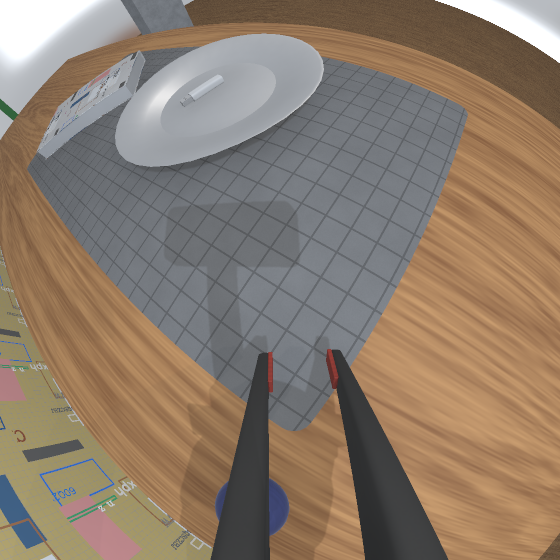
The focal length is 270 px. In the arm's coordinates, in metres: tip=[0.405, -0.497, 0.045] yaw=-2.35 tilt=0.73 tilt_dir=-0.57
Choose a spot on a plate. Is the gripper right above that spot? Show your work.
Plate: pixel (226, 109)
Where the gripper would land if lowered vertically: (303, 354)
Gap right in the image ≈ -0.059 m
Gap up in the image ≈ 0.216 m
Image right, in the arm's axes = (cos(yaw), sin(yaw)) = (cos(-2.35), sin(-2.35)) = (-0.703, -0.711)
Image up, in the arm's axes = (-sin(yaw), cos(yaw)) = (0.711, -0.703)
Move = gap right · image right + gap up · image up = -0.059 · (-0.703, -0.711) + 0.216 · (0.711, -0.703) = (0.195, -0.110) m
New position = tip + move = (0.405, -0.497) + (0.195, -0.110) = (0.600, -0.607) m
Length of the move = √(0.195² + (-0.110)²) = 0.224 m
Lined up (within 0.02 m)? 0.224 ≥ 0.02, so no
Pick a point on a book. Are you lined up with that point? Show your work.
Book: pixel (92, 102)
Where the gripper would land if lowered vertically: (303, 354)
Gap right in the image ≈ -0.279 m
Gap up in the image ≈ 0.329 m
Image right, in the arm's axes = (cos(yaw), sin(yaw)) = (cos(-2.35), sin(-2.35)) = (-0.703, -0.711)
Image up, in the arm's axes = (-sin(yaw), cos(yaw)) = (0.711, -0.703)
Move = gap right · image right + gap up · image up = -0.279 · (-0.703, -0.711) + 0.329 · (0.711, -0.703) = (0.430, -0.033) m
New position = tip + move = (0.405, -0.497) + (0.430, -0.033) = (0.835, -0.530) m
Length of the move = √(0.430² + (-0.033)²) = 0.431 m
Lined up (within 0.02 m)? 0.431 ≥ 0.02, so no
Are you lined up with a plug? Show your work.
Plug: pixel (202, 90)
Where the gripper would land if lowered vertically: (303, 354)
Gap right in the image ≈ -0.086 m
Gap up in the image ≈ 0.252 m
Image right, in the arm's axes = (cos(yaw), sin(yaw)) = (cos(-2.35), sin(-2.35)) = (-0.703, -0.711)
Image up, in the arm's axes = (-sin(yaw), cos(yaw)) = (0.711, -0.703)
Move = gap right · image right + gap up · image up = -0.086 · (-0.703, -0.711) + 0.252 · (0.711, -0.703) = (0.240, -0.116) m
New position = tip + move = (0.405, -0.497) + (0.240, -0.116) = (0.645, -0.613) m
Length of the move = √(0.240² + (-0.116)²) = 0.267 m
Lined up (within 0.02 m)? 0.267 ≥ 0.02, so no
